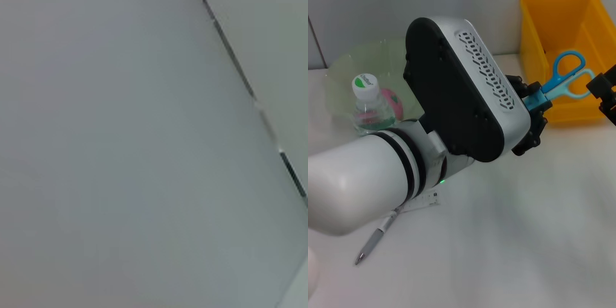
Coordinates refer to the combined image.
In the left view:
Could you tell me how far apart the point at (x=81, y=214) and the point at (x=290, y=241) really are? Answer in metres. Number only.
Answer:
0.217
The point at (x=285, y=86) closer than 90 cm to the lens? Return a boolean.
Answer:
True
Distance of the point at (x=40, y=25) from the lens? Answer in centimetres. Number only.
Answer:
55.5
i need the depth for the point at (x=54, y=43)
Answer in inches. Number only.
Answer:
22.1
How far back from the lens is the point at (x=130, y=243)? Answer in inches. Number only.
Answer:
22.7
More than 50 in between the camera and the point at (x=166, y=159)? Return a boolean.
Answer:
False
